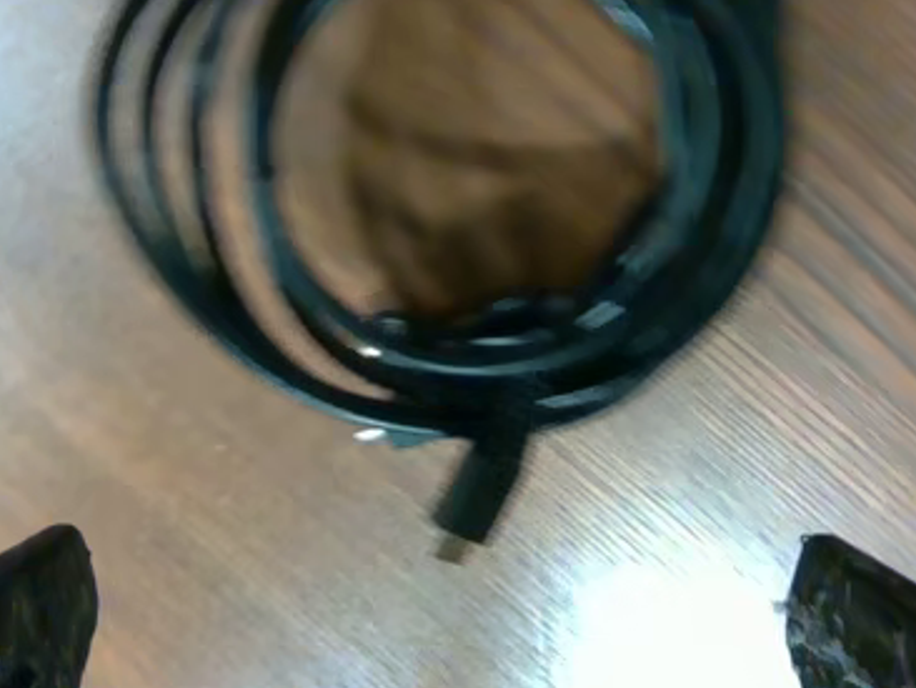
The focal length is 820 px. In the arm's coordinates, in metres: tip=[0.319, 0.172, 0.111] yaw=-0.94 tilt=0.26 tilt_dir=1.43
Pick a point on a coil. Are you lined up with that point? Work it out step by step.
Coil: pixel (479, 346)
Spot straight below the gripper: (523, 356)
Error right in the image ≈ -0.010 m
Error up in the image ≈ 0.001 m
Image right, in the arm's axes = (cos(yaw), sin(yaw)) = (cos(-0.94), sin(-0.94)) = (0.590, -0.808)
Image up, in the arm's axes = (-sin(yaw), cos(yaw)) = (0.808, 0.590)
Move = error right × image right + error up × image up = -0.010 × (0.590, -0.808) + 0.001 × (0.808, 0.590) = (-0.005, 0.009) m
New position = tip + move = (0.319, 0.172) + (-0.005, 0.009) = (0.314, 0.181) m
Distance to move = √((-0.005)² + 0.009²) = 0.010 m
Lined up (within 0.02 m)? 0.010 < 0.02, so yes
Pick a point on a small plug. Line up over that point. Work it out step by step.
Small plug: pixel (474, 501)
Spot straight below the gripper: (523, 356)
Error right in the image ≈ -0.008 m
Error up in the image ≈ -0.029 m
Image right, in the arm's axes = (cos(yaw), sin(yaw)) = (cos(-0.94), sin(-0.94)) = (0.590, -0.808)
Image up, in the arm's axes = (-sin(yaw), cos(yaw)) = (0.808, 0.590)
Move = error right × image right + error up × image up = -0.008 × (0.590, -0.808) + (-0.029) × (0.808, 0.590) = (-0.028, -0.011) m
New position = tip + move = (0.319, 0.172) + (-0.028, -0.011) = (0.291, 0.161) m
Distance to move = √((-0.028)² + (-0.011)²) = 0.030 m
Already lined up (within 0.02 m)? 0.030 ≥ 0.02, so no
